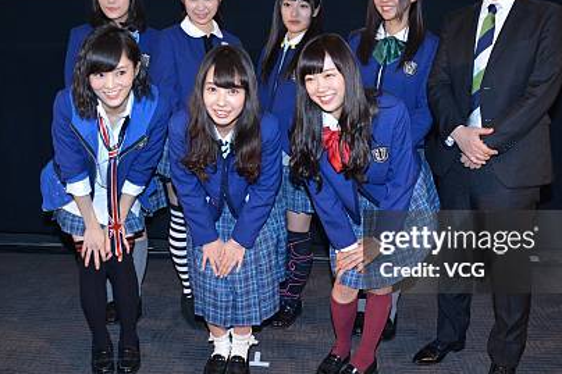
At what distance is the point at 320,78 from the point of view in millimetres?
1813

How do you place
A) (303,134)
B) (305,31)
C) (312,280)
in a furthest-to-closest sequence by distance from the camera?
1. (312,280)
2. (305,31)
3. (303,134)

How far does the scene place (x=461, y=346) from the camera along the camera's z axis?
2.32 m

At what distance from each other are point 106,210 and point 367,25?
114 centimetres

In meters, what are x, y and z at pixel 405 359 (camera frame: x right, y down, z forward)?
(0.45, 0.63, 2.29)

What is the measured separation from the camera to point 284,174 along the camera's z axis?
7.71ft

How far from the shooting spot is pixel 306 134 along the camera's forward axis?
1.91 meters

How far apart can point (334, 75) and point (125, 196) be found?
2.72 feet

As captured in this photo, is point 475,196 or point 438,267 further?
point 438,267

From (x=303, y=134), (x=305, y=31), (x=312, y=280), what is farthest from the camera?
(x=312, y=280)

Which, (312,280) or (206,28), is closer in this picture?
(206,28)

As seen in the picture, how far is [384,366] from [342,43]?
3.78 feet

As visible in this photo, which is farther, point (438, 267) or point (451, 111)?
point (438, 267)

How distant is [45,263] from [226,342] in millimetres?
1476

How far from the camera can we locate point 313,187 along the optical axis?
1968mm

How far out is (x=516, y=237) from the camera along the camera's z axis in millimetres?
1970

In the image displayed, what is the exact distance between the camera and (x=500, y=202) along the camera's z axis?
1.94 meters

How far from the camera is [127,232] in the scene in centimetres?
215

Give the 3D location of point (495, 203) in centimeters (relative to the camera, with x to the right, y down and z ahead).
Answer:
(67, 5, 195)

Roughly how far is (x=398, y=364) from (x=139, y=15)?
1.65m

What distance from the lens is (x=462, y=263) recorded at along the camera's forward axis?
7.63 feet

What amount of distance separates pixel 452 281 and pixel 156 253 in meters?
1.70

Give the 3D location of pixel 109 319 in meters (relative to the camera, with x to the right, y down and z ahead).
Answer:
(-0.70, 0.53, 2.55)
